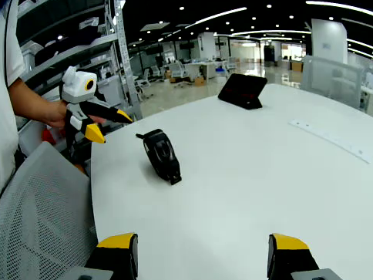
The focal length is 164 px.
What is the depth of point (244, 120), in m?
0.496
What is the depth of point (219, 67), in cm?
438.8
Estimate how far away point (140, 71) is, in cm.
495.1
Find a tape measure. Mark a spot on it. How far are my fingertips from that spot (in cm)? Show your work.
Where the fingertips would meet: pixel (208, 229), depth: about 12.5 cm
Tape measure: pixel (161, 155), depth: about 29.1 cm
Forward = object depth - fingertip depth = 29.1 - 12.5 = 16.6 cm
Right of the fingertips: about -8.0 cm
Down from the fingertips: about -6.0 cm
Straight-line distance = sqrt(forward^2 + right^2 + down^2) = sqrt(16.6^2 + (-8.0)^2 + (-6.0)^2) = 19.4 cm
